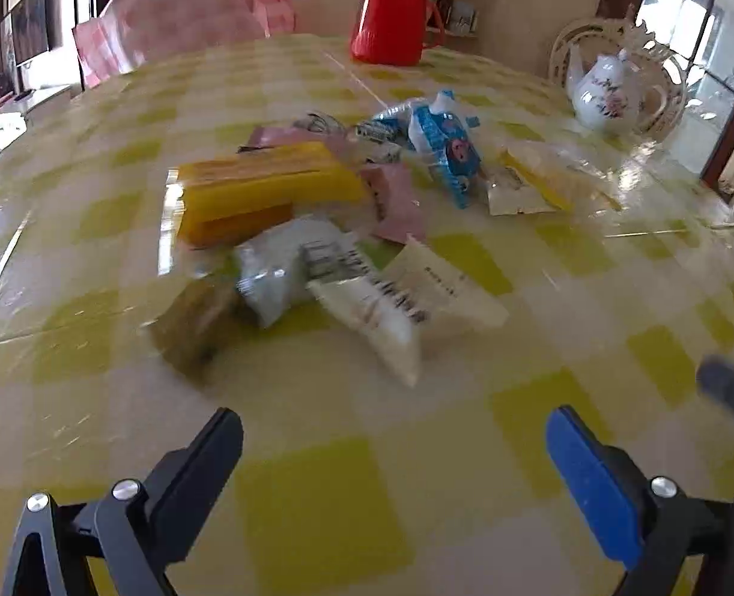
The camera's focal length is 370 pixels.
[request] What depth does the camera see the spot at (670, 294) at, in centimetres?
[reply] 22.3 centimetres
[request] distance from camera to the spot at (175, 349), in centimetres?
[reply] 13.6 centimetres
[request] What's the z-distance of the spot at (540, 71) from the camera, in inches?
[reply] 45.0 inches
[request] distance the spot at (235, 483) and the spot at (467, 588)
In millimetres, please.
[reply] 93 millimetres
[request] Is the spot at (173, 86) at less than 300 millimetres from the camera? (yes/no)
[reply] no
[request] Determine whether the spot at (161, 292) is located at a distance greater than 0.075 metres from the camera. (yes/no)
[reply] yes
